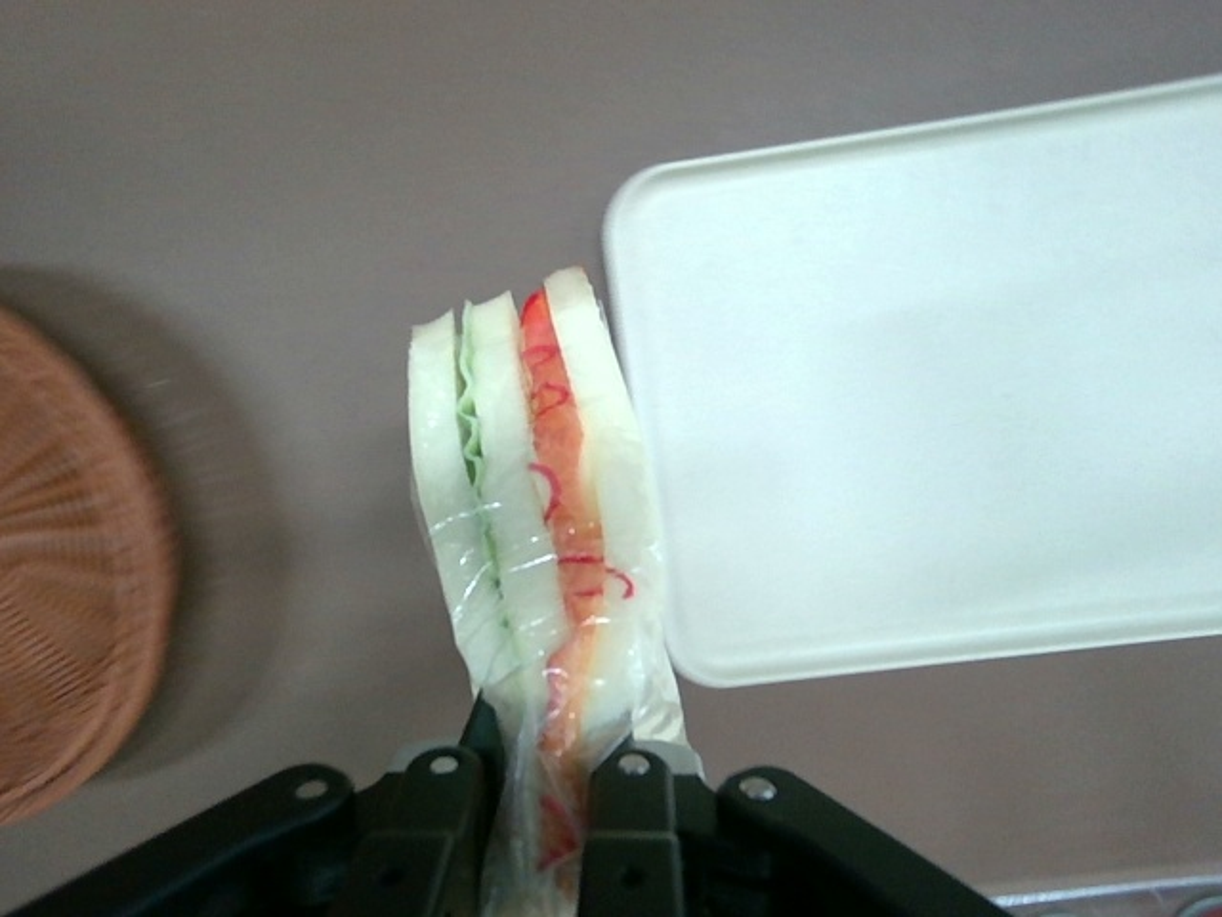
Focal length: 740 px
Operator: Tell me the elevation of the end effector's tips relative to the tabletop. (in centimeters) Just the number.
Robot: 22.9
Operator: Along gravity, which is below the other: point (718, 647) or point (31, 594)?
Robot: point (718, 647)
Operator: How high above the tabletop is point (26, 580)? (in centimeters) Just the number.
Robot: 2.0
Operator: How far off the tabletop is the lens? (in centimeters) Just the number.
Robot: 38.1
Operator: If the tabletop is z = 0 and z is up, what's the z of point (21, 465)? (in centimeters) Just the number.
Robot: 1.8
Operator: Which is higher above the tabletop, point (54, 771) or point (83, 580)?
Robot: point (54, 771)
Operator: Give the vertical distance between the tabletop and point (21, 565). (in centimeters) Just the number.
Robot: 2.0
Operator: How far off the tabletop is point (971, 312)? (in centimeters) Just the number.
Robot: 0.0
